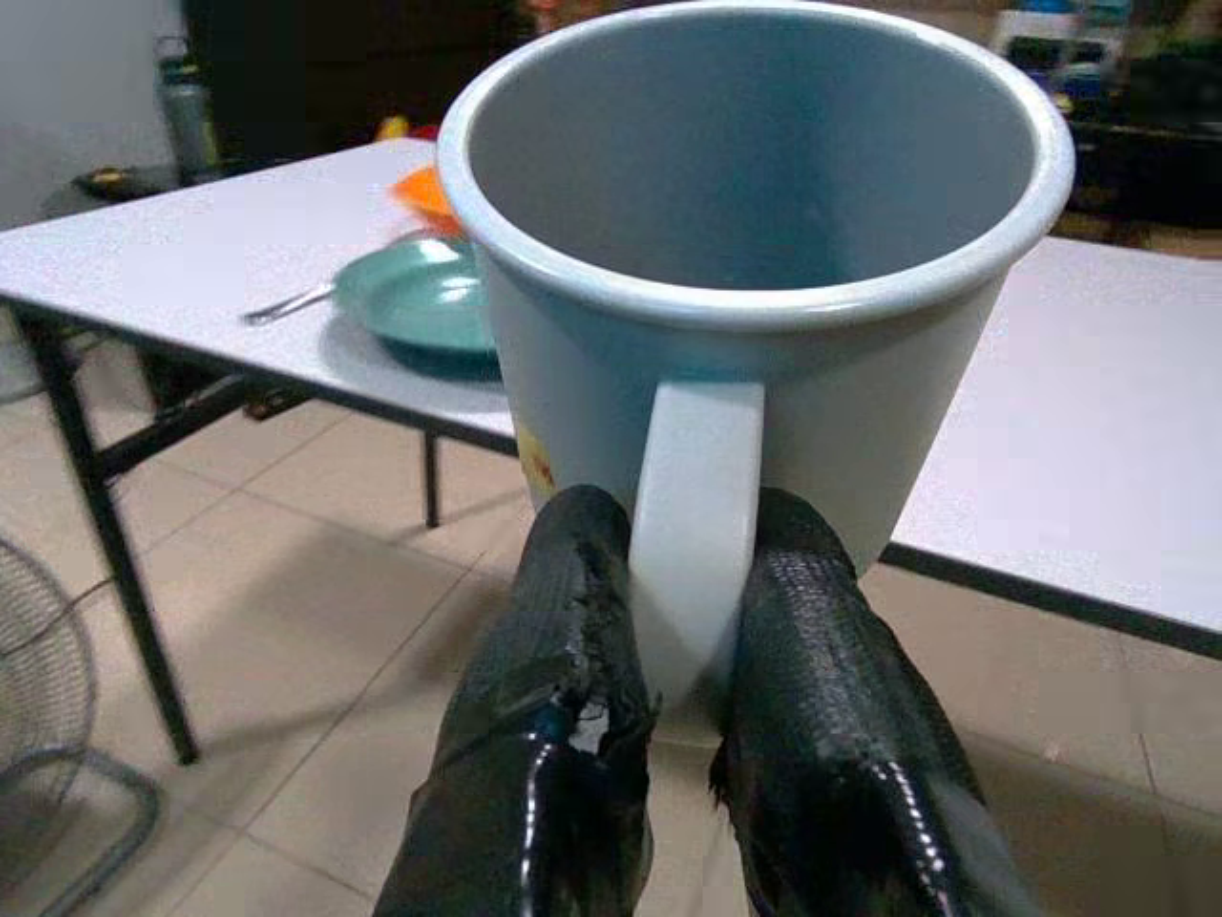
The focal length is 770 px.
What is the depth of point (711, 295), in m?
0.076
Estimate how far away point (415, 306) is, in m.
0.511
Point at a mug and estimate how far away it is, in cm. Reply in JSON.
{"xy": [749, 218], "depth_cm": 14.8}
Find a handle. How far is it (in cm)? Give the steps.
Location: (697, 491)
Edge pixels: (676, 729), (706, 382)
Size in pixels = √((706 − 676)² + (729 − 382)²) = 348 px
True size ≈ 3.5 cm
Depth = focal length × true size ÷ size in pixels = 770 × 3.5 ÷ 348 = 7.7 cm
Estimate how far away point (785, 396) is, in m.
0.085
